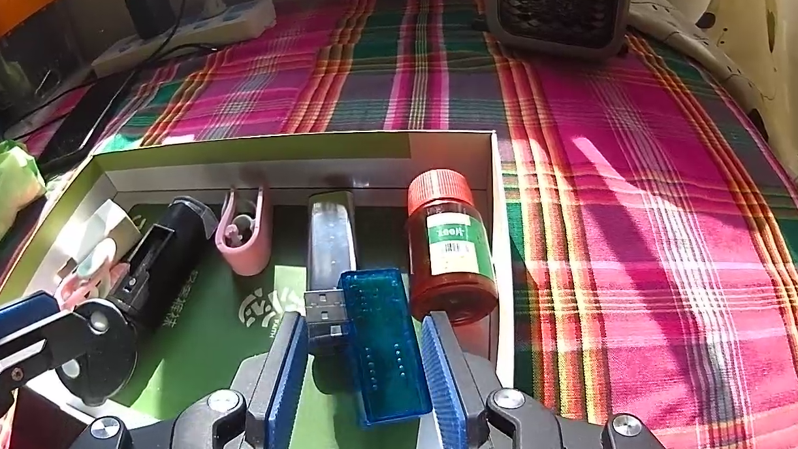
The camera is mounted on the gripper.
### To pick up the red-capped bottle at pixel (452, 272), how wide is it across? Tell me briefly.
My estimate is 2.8 cm.

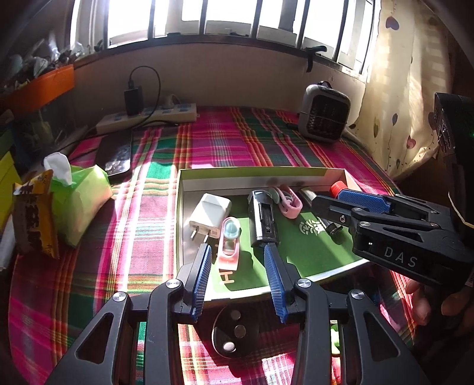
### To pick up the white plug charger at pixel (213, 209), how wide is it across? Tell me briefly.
My estimate is 3.2 cm.

